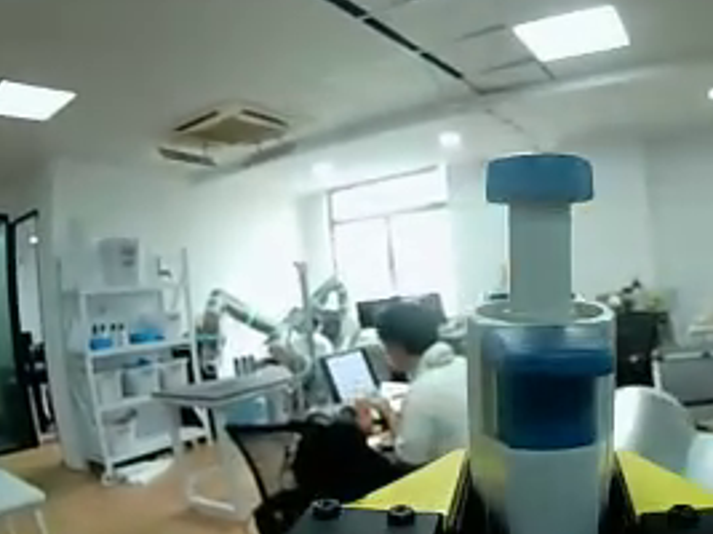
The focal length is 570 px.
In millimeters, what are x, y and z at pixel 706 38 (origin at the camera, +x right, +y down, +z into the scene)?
(2147, -1496, 2901)

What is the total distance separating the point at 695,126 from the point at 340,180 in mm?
3745

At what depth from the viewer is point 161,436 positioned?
4.514m

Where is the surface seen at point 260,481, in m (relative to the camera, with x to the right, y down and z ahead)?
(-0.313, 0.615, 1.574)

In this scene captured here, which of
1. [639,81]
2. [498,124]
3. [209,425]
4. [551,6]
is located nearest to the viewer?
[551,6]

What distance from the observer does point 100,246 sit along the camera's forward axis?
4.662m

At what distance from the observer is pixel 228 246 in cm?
581.9

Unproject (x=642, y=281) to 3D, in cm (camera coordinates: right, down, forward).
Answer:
(260.3, 15.3, 473.7)

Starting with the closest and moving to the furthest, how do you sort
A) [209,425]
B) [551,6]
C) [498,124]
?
1. [551,6]
2. [498,124]
3. [209,425]

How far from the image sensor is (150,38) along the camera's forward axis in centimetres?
274.4

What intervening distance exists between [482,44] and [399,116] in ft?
4.279

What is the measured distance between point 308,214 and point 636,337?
4.566m

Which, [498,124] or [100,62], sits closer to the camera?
[100,62]

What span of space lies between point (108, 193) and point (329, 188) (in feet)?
8.592

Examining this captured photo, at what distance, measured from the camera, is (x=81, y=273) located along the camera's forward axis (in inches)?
178.53

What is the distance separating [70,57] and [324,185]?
3834 millimetres

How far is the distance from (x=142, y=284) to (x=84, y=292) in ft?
2.179

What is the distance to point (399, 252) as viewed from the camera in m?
6.140

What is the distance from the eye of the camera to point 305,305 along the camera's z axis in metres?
3.374

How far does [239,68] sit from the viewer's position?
3271mm

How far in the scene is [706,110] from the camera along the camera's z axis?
4121mm

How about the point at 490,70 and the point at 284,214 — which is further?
the point at 284,214

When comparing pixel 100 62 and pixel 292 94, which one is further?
pixel 292 94
